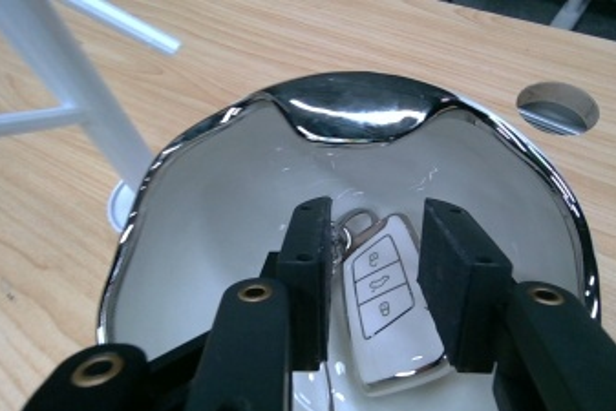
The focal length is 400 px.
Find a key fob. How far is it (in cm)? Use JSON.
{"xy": [397, 349], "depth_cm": 13.8}
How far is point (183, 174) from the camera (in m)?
0.125
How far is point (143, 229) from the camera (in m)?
0.121
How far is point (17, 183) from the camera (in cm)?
25.8
